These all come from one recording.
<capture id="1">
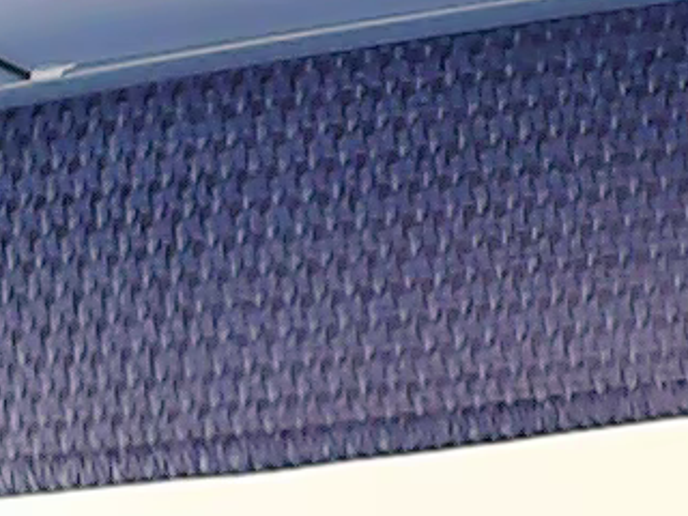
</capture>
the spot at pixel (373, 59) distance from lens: 26.8 cm
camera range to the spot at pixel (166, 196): 27.5 cm
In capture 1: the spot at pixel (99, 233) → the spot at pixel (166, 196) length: 1.5 cm
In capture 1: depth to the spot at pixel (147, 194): 27.5 cm
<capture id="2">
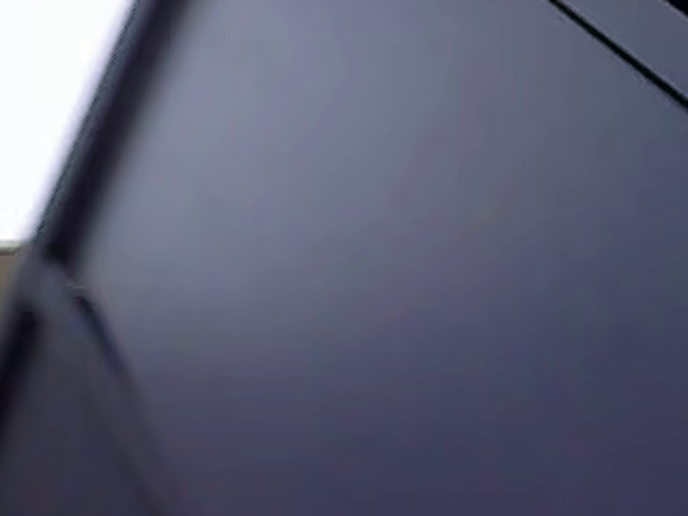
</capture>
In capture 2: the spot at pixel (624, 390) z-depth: 14.8 cm
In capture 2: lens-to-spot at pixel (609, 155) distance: 15.6 cm
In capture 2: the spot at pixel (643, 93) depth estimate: 15.2 cm
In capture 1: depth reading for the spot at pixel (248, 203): 27.2 cm
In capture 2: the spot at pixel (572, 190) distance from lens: 16.1 cm
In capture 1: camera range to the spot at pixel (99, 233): 27.8 cm
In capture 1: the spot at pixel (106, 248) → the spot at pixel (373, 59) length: 6.3 cm
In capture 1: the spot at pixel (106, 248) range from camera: 27.8 cm
